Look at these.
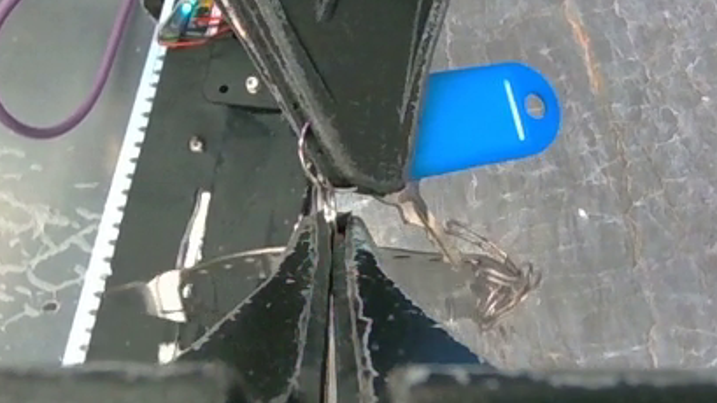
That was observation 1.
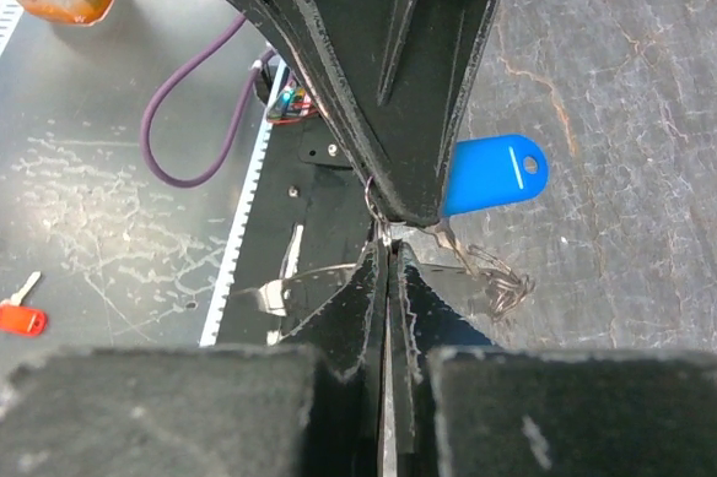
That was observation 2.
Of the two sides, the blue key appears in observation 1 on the right.
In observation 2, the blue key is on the right.
